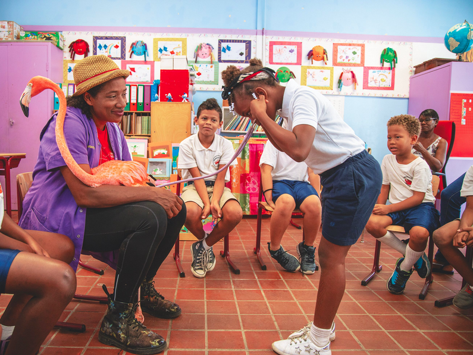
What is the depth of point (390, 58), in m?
4.781
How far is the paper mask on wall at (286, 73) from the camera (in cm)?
475.8
